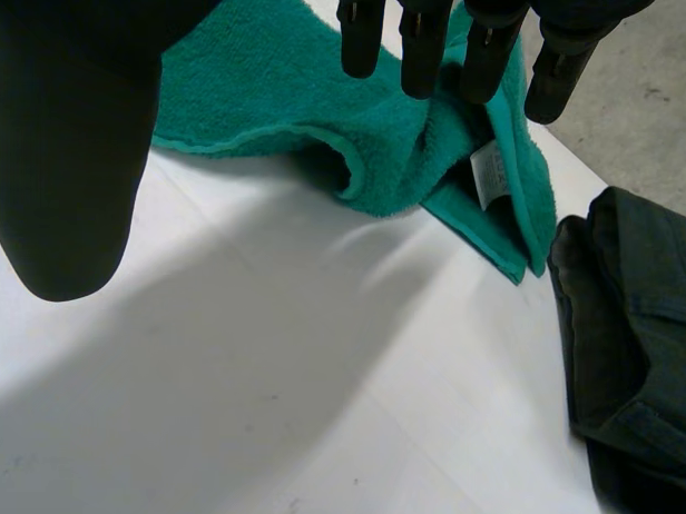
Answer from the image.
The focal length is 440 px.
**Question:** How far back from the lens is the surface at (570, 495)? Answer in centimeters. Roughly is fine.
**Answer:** Maybe 20 cm.

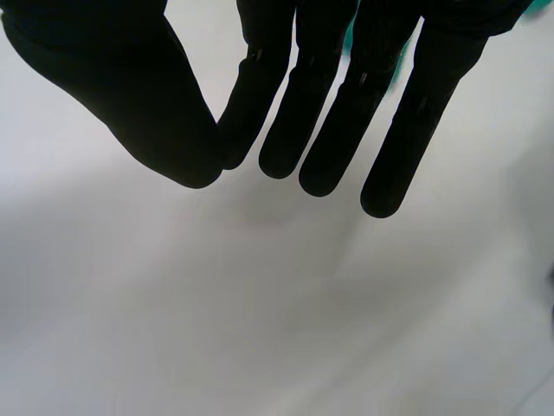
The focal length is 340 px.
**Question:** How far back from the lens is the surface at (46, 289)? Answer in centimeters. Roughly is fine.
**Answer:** Maybe 21 cm.

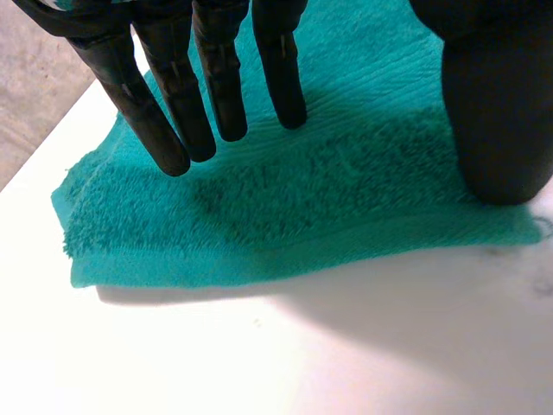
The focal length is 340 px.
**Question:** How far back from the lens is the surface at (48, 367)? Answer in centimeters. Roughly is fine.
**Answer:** Maybe 18 cm.

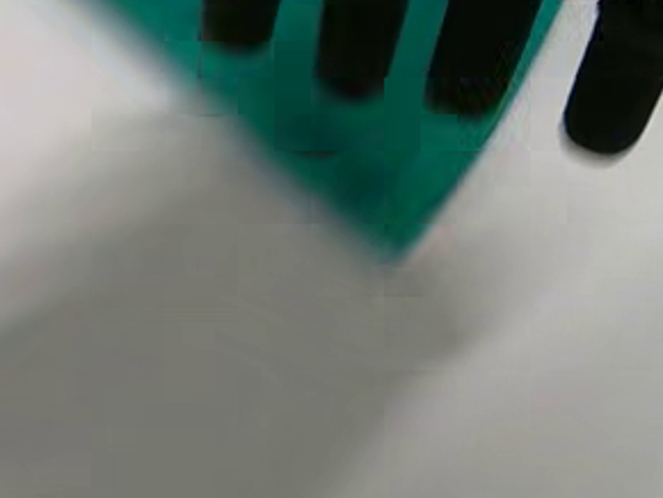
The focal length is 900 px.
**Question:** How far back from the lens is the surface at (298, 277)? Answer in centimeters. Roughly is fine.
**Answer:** Maybe 21 cm.

